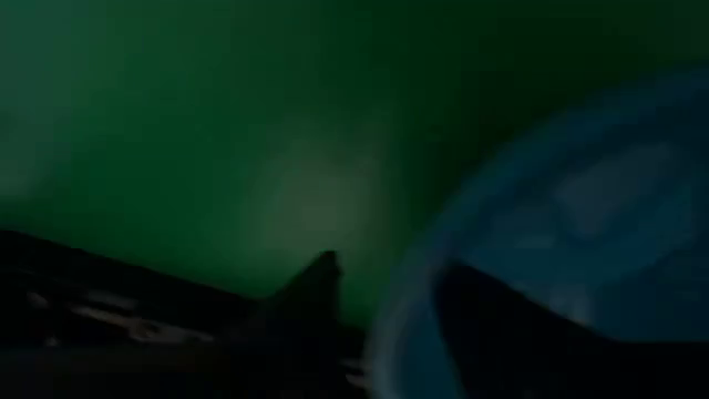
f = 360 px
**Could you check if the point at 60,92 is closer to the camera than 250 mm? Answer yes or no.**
yes

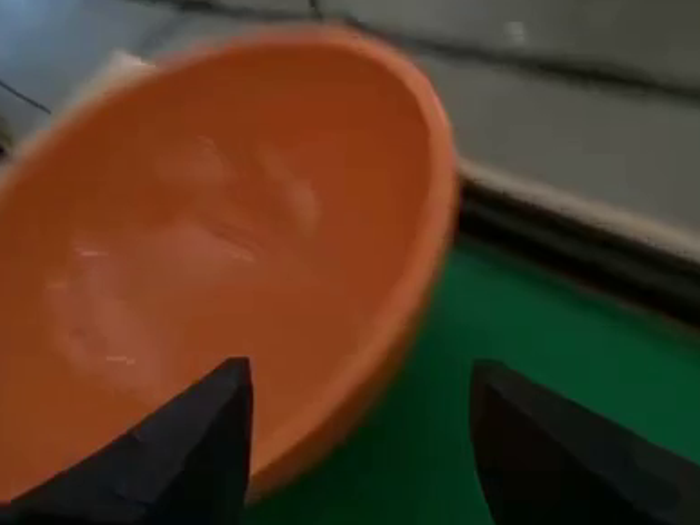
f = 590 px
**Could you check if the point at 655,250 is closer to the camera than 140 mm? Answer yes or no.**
no

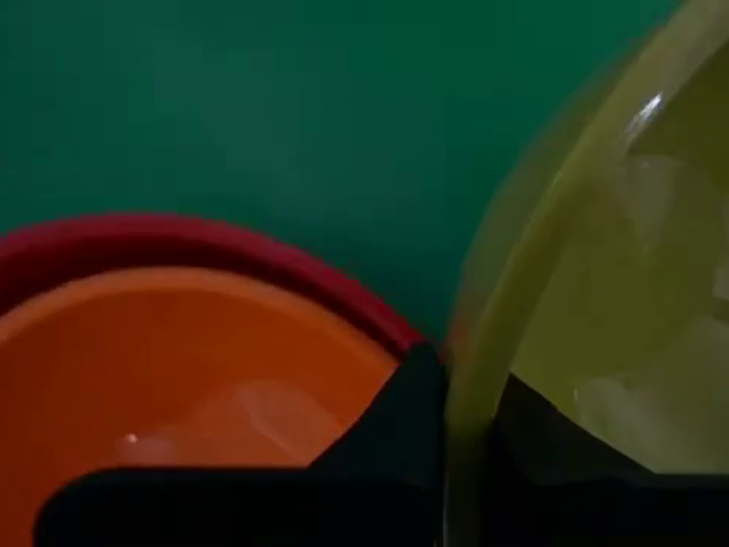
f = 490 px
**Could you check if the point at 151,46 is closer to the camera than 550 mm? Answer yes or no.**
yes

